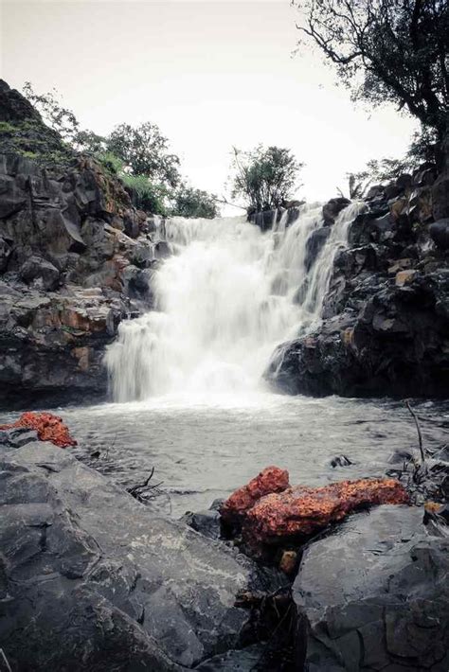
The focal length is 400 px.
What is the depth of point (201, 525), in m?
3.598
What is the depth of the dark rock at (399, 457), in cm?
587.5
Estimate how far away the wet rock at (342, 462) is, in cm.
592.6
